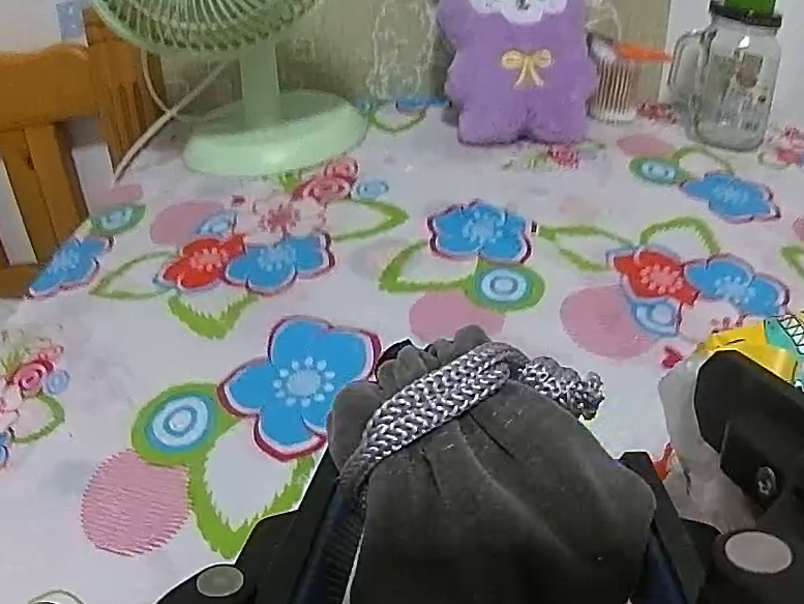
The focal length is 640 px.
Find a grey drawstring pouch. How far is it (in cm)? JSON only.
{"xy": [507, 534], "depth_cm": 8.7}
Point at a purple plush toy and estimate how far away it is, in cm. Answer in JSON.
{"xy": [513, 15], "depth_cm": 53.2}
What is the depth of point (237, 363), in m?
0.323
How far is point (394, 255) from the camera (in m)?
0.415
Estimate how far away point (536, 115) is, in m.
0.552
